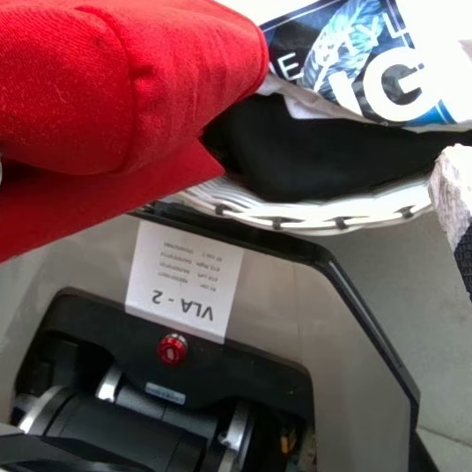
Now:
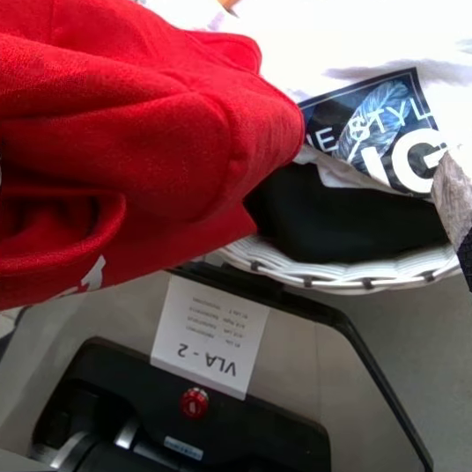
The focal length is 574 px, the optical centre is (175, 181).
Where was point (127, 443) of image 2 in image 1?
[110, 391]
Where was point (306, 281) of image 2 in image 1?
[275, 223]
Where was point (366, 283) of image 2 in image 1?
[340, 222]
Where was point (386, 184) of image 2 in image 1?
[358, 113]
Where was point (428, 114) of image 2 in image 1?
[403, 30]
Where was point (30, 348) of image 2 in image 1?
[4, 301]
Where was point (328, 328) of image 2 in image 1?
[306, 267]
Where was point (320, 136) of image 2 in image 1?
[283, 63]
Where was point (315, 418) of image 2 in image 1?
[297, 359]
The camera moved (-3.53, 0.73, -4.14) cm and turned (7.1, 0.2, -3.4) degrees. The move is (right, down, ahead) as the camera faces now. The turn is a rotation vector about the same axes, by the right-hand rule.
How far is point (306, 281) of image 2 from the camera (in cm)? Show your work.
In image 1: (275, 223)
Lens distortion: small
Corrected for the turn = (275, 223) rotated by (-7.1, -0.2, 3.4) degrees = (270, 301)
Parallax in x = 270 − 306 = -36 px
Pixels from centre = 270 − 175 = 95 px
Depth = (focal length × move right − pixels from centre × move ahead) ÷ parallax = (574 × (-3.53) − 95 × (-4.14)) ÷ (-36) = (-2026.22 − (-393.3)) ÷ (-36) = -1632.92 ÷ (-36) = 45.4 cm
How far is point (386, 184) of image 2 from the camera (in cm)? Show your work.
In image 1: (358, 113)
Lens distortion: small
Corrected for the turn = (358, 113) rotated by (-7.1, -0.2, 3.4) degrees = (356, 195)
Parallax in x = 356 − 386 = -30 px
Pixels from centre = 356 − 175 = 181 px
Depth = (focal length × move right − pixels from centre × move ahead) ÷ parallax = (574 × (-3.53) − 181 × (-4.14)) ÷ (-30) = (-2026.22 − (-749.34)) ÷ (-30) = -1276.88 ÷ (-30) = 42.6 cm
